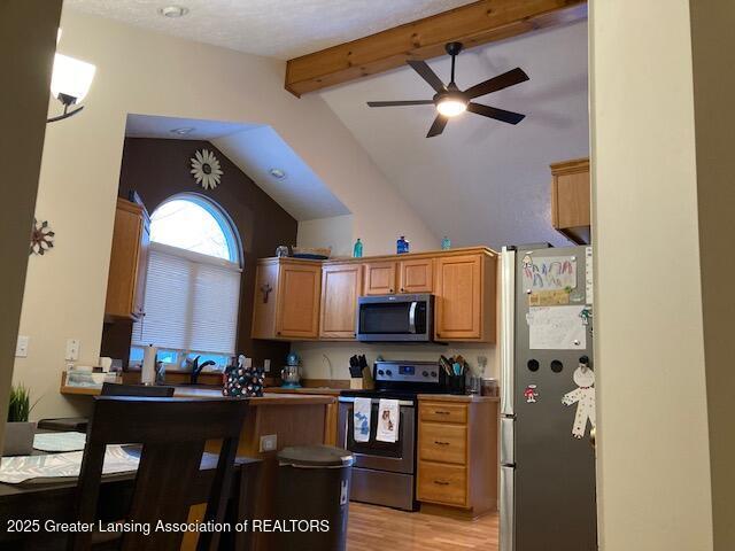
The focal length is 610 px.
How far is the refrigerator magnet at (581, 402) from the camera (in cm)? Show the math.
Opposite edges: (580, 359), (583, 437)
Physical size: about 38.3 cm
Size in pixels = sqrt((583 - 580)^2 + (437 - 359)^2) = 78 px
Depth = focal length * physical size / size in pixels = 610 * 38.3 / 78 = 299.5 cm
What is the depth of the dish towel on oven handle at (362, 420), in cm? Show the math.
Opposite edges: (363, 397), (360, 442)
Physical size: about 36.6 cm
Size in pixels = sqrt((363 - 360)^2 + (442 - 397)^2) = 45 px
Depth = focal length * physical size / size in pixels = 610 * 36.6 / 45 = 496.1 cm
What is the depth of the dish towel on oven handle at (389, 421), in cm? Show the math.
Opposite edges: (389, 399), (386, 442)
Physical size: about 34.4 cm
Size in pixels = sqrt((389 - 386)^2 + (442 - 399)^2) = 43 px
Depth = focal length * physical size / size in pixels = 610 * 34.4 / 43 = 488.0 cm
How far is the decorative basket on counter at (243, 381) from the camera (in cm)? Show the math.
Opposite edges: (223, 381), (264, 381)
Physical size: about 18.8 cm
Size in pixels = 264 - 223 = 41 px
Depth = focal length * physical size / size in pixels = 610 * 18.8 / 41 = 279.7 cm
